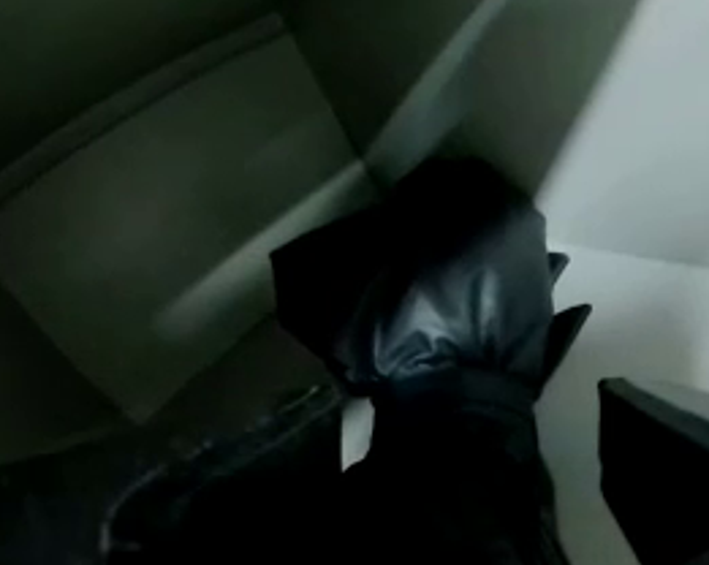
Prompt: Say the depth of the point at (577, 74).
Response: approx. 5.2 inches

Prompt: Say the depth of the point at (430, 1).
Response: approx. 6.7 inches

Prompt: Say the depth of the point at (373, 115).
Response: approx. 11.5 inches

